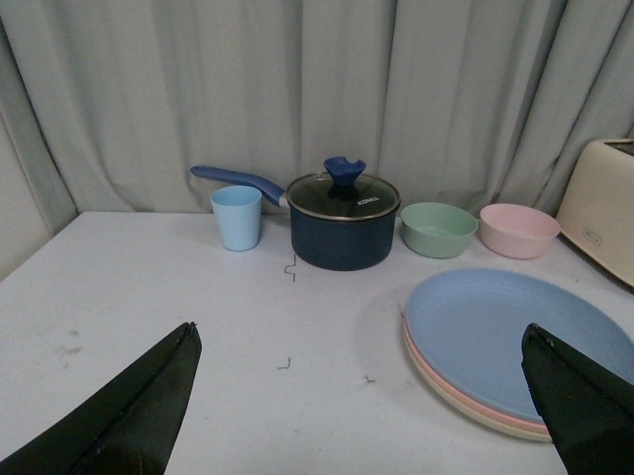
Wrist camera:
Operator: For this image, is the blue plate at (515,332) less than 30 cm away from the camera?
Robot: no
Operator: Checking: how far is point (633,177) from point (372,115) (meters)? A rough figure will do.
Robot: 0.36 m
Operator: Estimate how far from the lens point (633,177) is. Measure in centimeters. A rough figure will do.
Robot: 53 cm
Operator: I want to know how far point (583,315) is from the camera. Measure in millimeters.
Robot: 453 mm
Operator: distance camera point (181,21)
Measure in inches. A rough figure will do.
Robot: 21 in
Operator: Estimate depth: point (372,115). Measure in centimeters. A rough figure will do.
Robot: 60 cm
